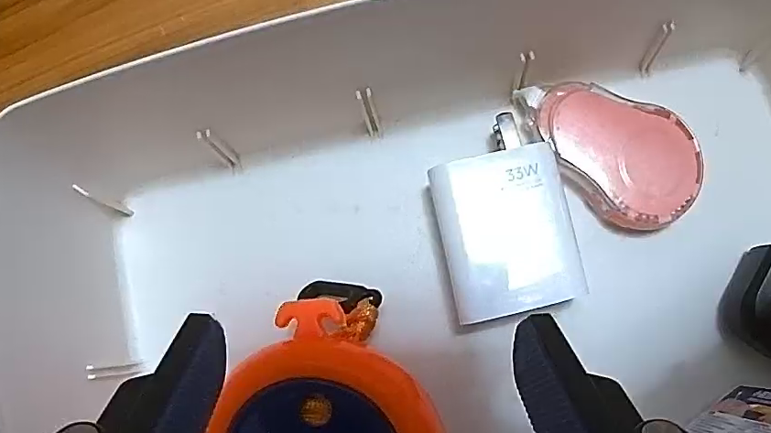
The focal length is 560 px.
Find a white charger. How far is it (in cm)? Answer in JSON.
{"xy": [507, 232], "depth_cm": 18.0}
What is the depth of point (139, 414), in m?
0.08
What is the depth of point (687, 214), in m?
0.20
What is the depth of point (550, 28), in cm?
17.1
